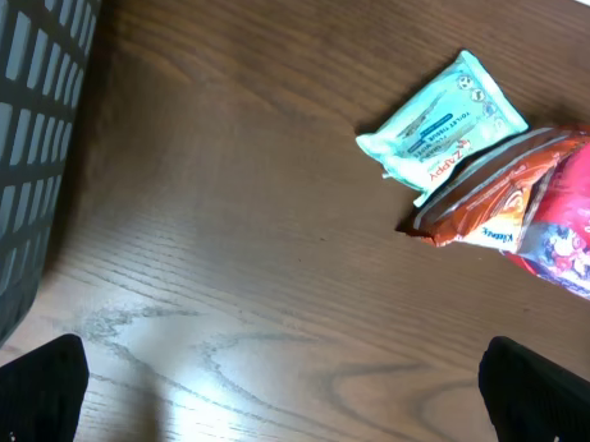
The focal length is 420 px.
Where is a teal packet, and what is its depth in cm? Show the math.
Pixel: (458, 116)
Endpoints: (390, 175), (498, 87)
Apparent size = √((498 - 390)² + (175 - 87)²) = 139 px
Physical size ≈ 12.3 cm
Distance = focal length × physical size / apparent size = 420 × 12.3 / 139 = 37.2 cm
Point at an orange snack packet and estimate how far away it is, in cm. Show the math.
Pixel: (475, 212)
Endpoints: (456, 240), (581, 125)
Apparent size = √((581 - 456)² + (240 - 125)²) = 170 px
Physical size ≈ 14.4 cm
Distance = focal length × physical size / apparent size = 420 × 14.4 / 170 = 35.6 cm
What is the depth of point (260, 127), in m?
0.348
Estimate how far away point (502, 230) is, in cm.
35.5
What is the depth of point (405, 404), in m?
0.397
